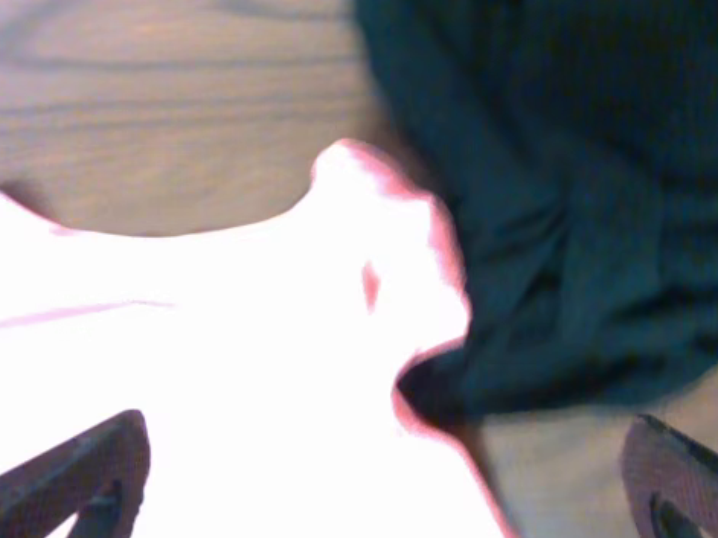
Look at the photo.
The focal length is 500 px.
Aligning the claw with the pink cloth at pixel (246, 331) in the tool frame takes 0.07 m left and 0.06 m down.
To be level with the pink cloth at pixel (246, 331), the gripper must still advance 0.14 m.
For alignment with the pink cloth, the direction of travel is left.
